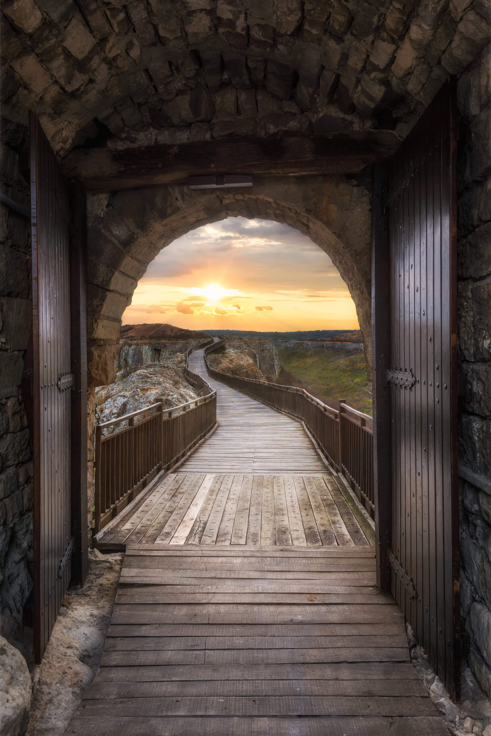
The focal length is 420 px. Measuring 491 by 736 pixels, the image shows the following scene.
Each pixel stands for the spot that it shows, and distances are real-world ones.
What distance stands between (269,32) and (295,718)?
3988 millimetres

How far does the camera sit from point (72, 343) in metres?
3.25

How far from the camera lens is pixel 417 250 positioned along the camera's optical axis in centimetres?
258

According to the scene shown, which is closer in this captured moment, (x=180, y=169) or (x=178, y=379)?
(x=180, y=169)

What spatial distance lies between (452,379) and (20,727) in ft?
8.83

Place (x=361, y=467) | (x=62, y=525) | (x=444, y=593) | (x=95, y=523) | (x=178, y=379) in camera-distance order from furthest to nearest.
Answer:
(x=178, y=379), (x=361, y=467), (x=95, y=523), (x=62, y=525), (x=444, y=593)

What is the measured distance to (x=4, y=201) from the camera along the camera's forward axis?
243 centimetres

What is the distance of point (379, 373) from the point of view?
3162mm

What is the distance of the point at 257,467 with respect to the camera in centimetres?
678

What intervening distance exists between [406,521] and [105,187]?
11.0 ft

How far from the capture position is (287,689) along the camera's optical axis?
7.68 feet

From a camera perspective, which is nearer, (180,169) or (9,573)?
(9,573)

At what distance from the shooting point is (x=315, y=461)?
23.5 feet

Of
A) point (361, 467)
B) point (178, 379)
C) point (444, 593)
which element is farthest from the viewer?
point (178, 379)

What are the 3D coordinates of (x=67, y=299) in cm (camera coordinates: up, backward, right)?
(51, -314, -133)

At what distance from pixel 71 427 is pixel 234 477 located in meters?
3.29

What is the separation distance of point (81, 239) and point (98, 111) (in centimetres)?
91

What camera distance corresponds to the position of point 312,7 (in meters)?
2.48

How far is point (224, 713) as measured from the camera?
2.20 m

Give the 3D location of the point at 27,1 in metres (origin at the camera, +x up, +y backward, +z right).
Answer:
(1.84, -2.12, -1.10)

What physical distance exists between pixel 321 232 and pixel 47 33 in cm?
232

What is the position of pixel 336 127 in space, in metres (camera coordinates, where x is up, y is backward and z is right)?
(1.75, -3.06, 0.67)
